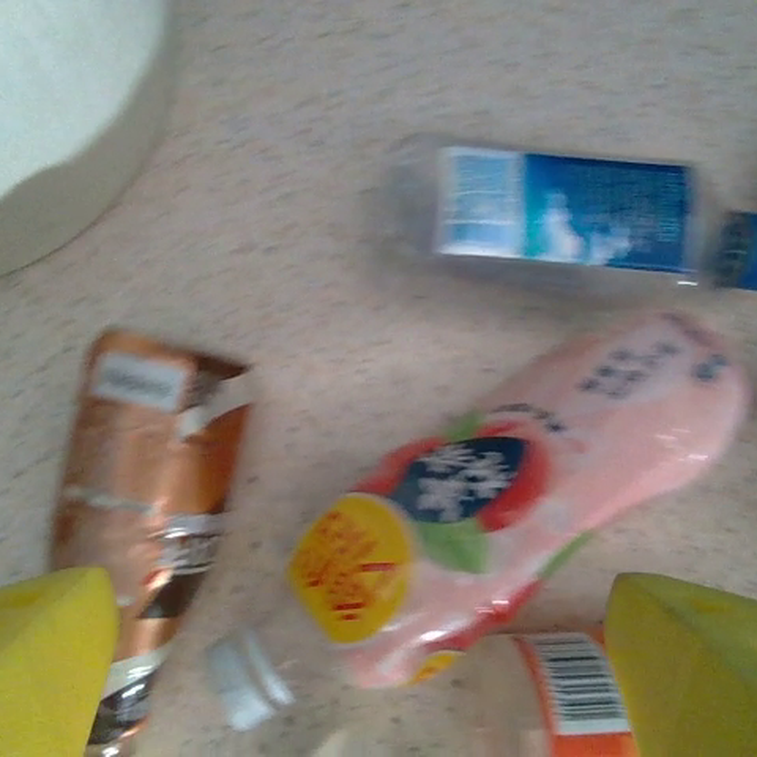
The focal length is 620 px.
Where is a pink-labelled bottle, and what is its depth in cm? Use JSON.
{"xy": [425, 559], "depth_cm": 18.4}
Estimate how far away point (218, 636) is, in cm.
24.0
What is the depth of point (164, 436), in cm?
19.4
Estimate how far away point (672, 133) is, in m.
0.284
